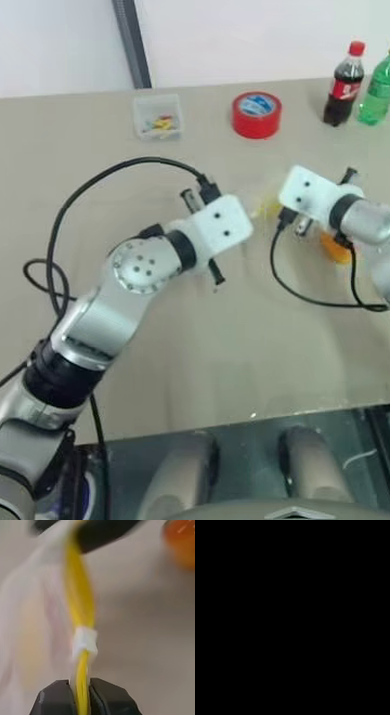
What's the distance to the surface at (67, 684) from the camera position in millimetres?

85 mm

What's the distance to the surface at (70, 714) from the camera position in millimetres?

72 mm

What's the distance to the surface at (131, 711) from the camera position in millimetres?

74 mm

What's the distance to the surface at (106, 526) from the camera position in millimetres?

193 mm

What's the distance to the surface at (169, 557) from the camera position in millimetres?

266 mm

What's the distance to the surface at (94, 531) from the camera position in millimetres?

195 mm

